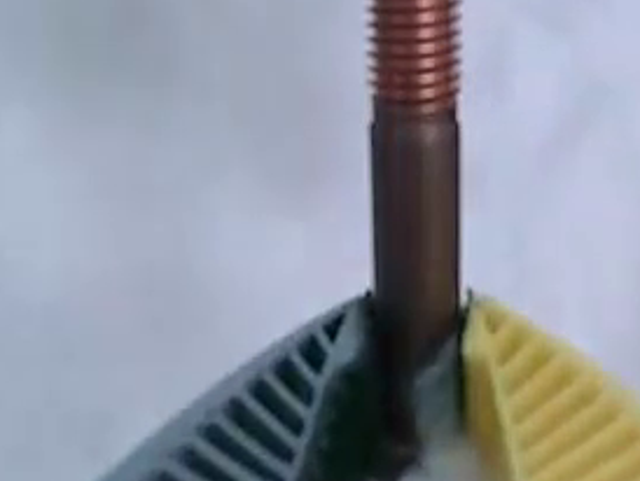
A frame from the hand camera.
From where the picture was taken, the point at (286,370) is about 0.117 m away.
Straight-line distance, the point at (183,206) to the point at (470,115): 0.044 m.
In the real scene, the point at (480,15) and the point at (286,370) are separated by 0.063 m, point to point.
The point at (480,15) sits 0.150 m from the camera.
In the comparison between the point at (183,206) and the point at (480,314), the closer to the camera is the point at (480,314).
